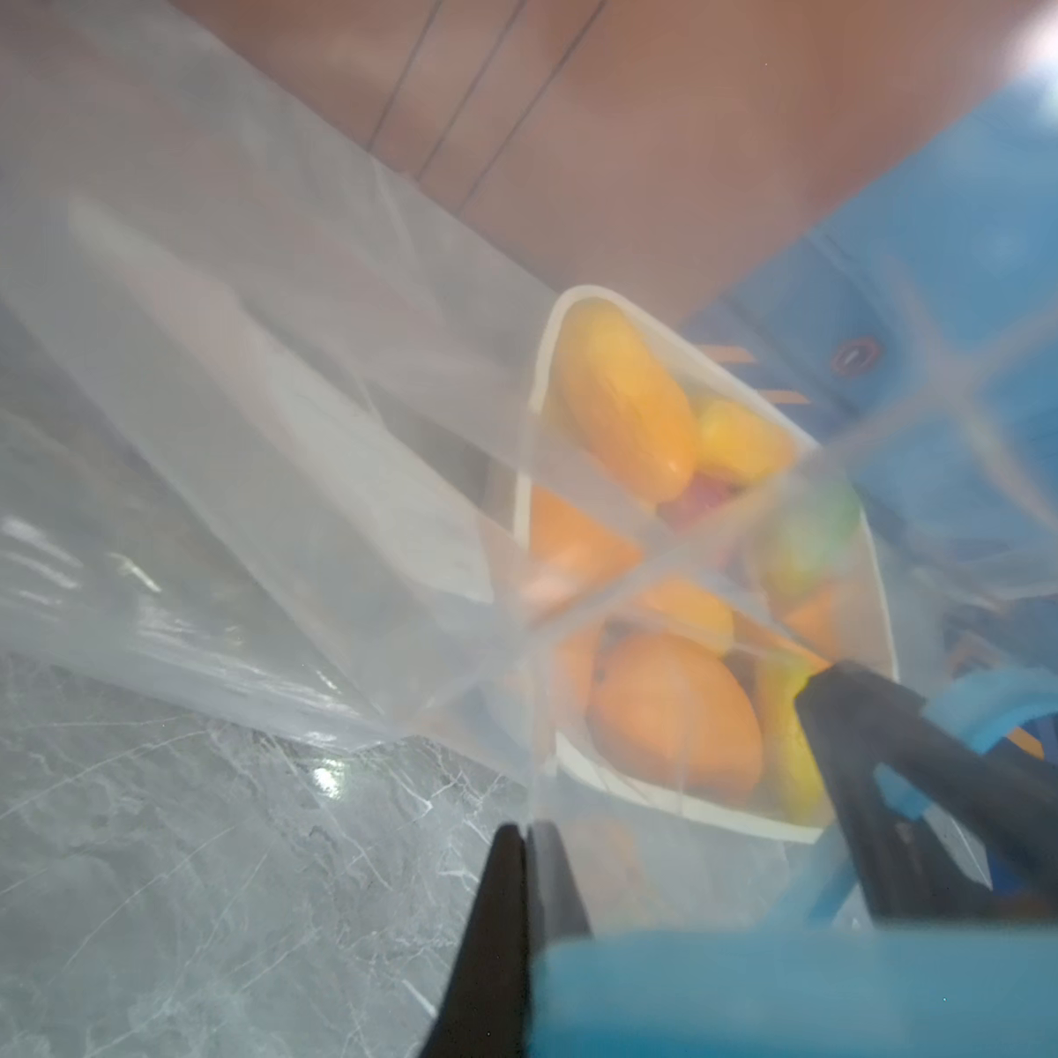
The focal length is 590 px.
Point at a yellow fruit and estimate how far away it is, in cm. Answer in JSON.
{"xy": [628, 402], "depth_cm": 31.9}
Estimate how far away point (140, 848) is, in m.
0.221
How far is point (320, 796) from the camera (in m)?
0.263
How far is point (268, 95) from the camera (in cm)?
35.5
